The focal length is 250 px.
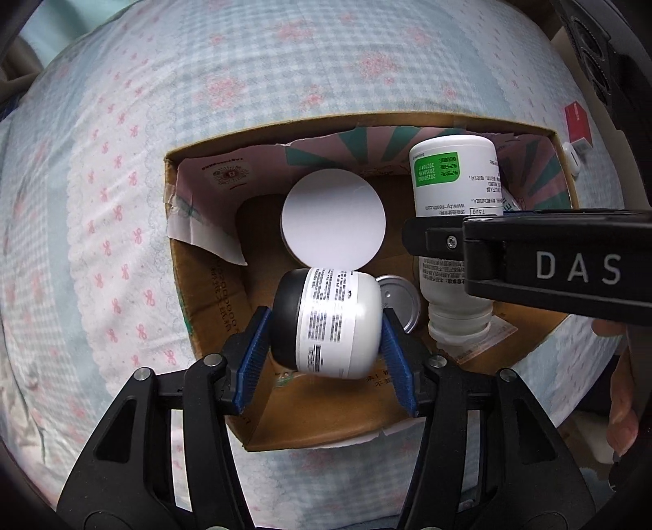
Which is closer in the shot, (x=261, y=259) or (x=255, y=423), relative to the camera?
(x=255, y=423)

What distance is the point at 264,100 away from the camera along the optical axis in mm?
210

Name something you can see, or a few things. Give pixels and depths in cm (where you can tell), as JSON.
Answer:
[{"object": "open cardboard box", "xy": [212, 310], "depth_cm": 13.1}, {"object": "white round lid", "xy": [333, 220], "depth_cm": 15.9}, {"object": "blue checked bedspread", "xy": [122, 204], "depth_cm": 19.2}, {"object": "bottle", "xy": [452, 179], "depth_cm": 9.8}, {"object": "black lid", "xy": [287, 319]}]

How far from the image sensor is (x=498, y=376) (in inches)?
2.41

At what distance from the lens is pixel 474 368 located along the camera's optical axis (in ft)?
0.437

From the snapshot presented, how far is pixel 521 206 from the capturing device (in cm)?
21.7

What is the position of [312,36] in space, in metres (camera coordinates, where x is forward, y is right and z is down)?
(0.218, -0.016, -0.253)

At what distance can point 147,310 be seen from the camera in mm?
191

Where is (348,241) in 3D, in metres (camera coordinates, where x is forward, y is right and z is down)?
(0.160, 0.014, -0.005)

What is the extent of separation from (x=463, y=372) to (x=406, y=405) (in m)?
0.025

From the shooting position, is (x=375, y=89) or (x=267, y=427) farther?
(x=375, y=89)

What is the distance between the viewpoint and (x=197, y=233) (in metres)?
0.127

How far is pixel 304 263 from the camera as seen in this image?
0.156 m

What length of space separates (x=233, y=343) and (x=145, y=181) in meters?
0.210

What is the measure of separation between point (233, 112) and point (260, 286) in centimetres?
16.8

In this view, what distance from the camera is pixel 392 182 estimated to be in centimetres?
21.7

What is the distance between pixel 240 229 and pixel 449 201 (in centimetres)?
16.0

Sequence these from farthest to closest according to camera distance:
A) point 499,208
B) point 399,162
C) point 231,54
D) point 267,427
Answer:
point 231,54, point 399,162, point 267,427, point 499,208
